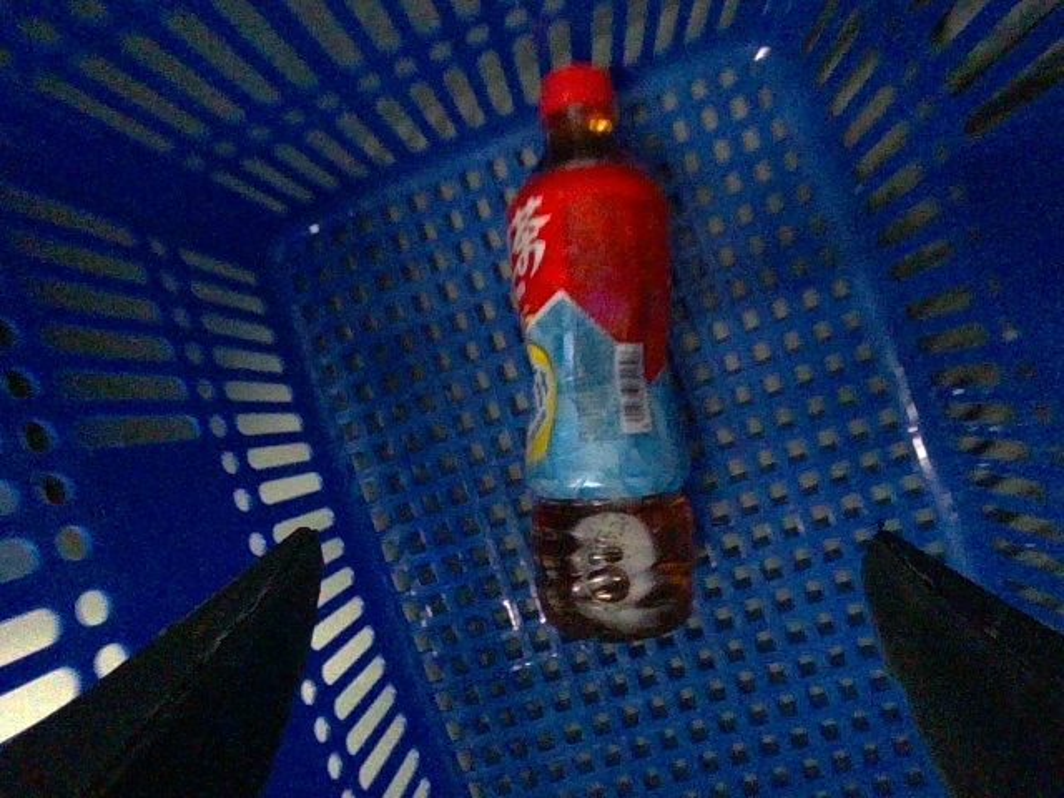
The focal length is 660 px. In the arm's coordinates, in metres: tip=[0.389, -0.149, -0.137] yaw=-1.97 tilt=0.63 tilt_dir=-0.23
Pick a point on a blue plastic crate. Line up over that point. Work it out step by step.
Blue plastic crate: at (832, 451)
Going straight down, the gripper lands at: (598, 505)
Offset right in the image: about 0.103 m
Offset up in the image: about 0.023 m
Image right, in the arm's axes = (cos(yaw), sin(yaw)) = (cos(-1.97), sin(-1.97)) = (-0.389, -0.921)
Image up, in the arm's axes = (-sin(yaw), cos(yaw)) = (0.921, -0.389)
Move = offset right * image right + offset up * image up = 0.103 * (-0.389, -0.921) + 0.023 * (0.921, -0.389) = (-0.019, -0.104) m
New position = tip + move = (0.389, -0.149) + (-0.019, -0.104) = (0.370, -0.253) m
Distance to move = sqrt((-0.019)^2 + (-0.104)^2) = 0.106 m
Lined up before the move (within 0.02 m)? 0.106 >= 0.02, so no
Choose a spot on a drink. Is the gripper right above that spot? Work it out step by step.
Drink: at (599, 368)
Going straight down, the gripper lands at: (598, 505)
Offset right in the image: about 0.000 m
Offset up in the image: about 0.051 m
Image right, in the arm's axes = (cos(yaw), sin(yaw)) = (cos(-1.97), sin(-1.97)) = (-0.389, -0.921)
Image up, in the arm's axes = (-sin(yaw), cos(yaw)) = (0.921, -0.389)
Move = offset right * image right + offset up * image up = 0.000 * (-0.389, -0.921) + 0.051 * (0.921, -0.389) = (0.047, -0.020) m
New position = tip + move = (0.389, -0.149) + (0.047, -0.020) = (0.436, -0.169) m
Distance to move = sqrt(0.047^2 + (-0.020)^2) = 0.051 m
Lined up (within 0.02 m)? 0.051 >= 0.02, so no
